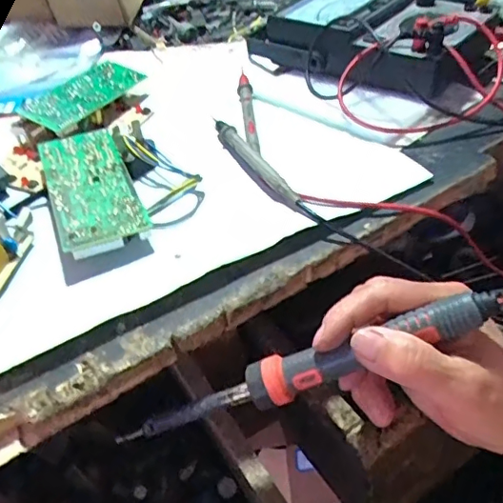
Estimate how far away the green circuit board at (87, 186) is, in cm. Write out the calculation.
Edge pixels: (80, 133), (109, 250)
True size ≈ 8.3 cm
Size in the image = √((109 − 80)² + (250 − 133)²) = 121 px
Focal length ≈ 540 px
Depth = focal length × true size ÷ size in the image = 540 × 8.3 ÷ 121 = 37.0 cm
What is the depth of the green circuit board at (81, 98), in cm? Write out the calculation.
Edge pixels: (32, 121), (135, 70)
True size ≈ 9.9 cm
Size in the image = √((135 − 32)² + (121 − 70)²) = 115 px
Depth = focal length × true size ÷ size in the image = 540 × 9.9 ÷ 115 = 46.5 cm
